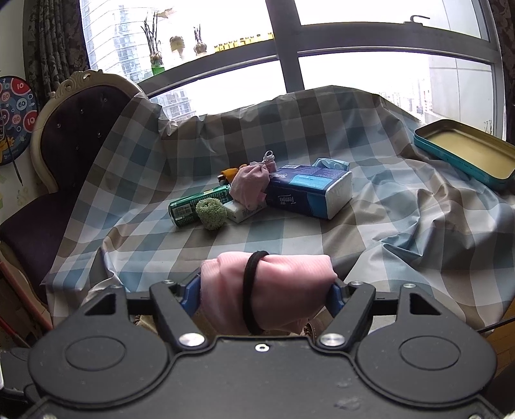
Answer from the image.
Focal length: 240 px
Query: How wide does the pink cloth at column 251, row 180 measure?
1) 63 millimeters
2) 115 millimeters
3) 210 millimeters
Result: 1
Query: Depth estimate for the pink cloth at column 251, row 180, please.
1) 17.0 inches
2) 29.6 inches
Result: 1
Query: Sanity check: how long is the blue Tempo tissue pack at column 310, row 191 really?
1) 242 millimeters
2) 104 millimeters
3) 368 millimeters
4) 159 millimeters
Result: 4
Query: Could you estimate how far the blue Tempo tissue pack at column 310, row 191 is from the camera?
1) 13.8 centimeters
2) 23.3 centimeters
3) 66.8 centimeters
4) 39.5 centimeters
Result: 4
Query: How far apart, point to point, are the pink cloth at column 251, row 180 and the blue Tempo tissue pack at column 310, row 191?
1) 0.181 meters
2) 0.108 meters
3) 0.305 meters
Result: 2
